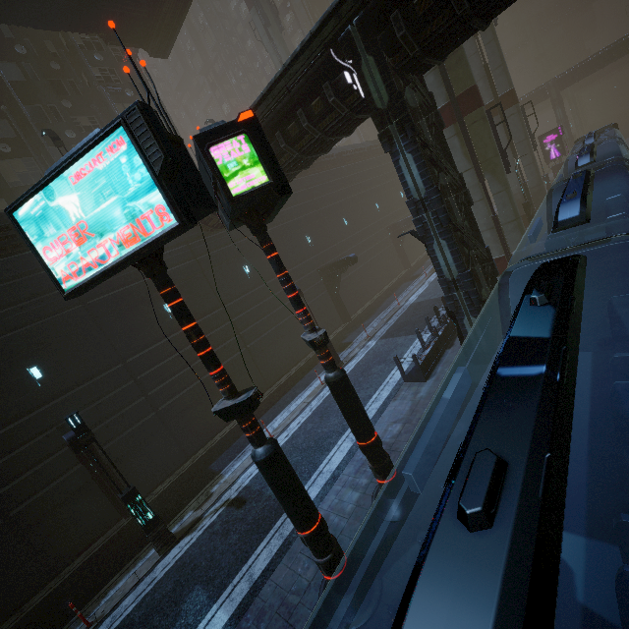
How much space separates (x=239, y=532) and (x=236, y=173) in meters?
10.3

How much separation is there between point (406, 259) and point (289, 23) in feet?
147

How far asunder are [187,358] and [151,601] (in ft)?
33.1

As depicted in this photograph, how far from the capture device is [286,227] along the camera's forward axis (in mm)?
23328

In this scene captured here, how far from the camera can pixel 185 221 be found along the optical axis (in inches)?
166

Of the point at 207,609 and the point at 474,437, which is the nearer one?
the point at 474,437

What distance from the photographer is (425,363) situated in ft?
42.0

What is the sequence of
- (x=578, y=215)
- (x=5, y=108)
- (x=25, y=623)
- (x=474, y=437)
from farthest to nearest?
(x=5, y=108) > (x=25, y=623) > (x=578, y=215) > (x=474, y=437)

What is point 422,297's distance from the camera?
22531 mm

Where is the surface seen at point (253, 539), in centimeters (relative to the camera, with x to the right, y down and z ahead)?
(-182, 666, 933)

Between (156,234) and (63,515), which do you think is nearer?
(156,234)

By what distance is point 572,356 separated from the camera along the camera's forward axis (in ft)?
9.23

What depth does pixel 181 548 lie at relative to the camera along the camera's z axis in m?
10.4

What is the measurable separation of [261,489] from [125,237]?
10021 mm

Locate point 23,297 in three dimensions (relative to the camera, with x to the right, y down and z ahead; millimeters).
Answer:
(-11973, -707, 12922)

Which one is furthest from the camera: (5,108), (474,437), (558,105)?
(558,105)

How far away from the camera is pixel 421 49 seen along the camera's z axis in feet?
29.1

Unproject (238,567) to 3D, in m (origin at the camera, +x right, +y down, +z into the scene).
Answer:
(-2.09, 6.96, 8.65)

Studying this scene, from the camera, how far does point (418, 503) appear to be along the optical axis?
7.80 m

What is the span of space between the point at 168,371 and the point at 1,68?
82.3ft

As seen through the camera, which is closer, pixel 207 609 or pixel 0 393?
pixel 207 609

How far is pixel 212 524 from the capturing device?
10766 millimetres

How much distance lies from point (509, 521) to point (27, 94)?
112 feet
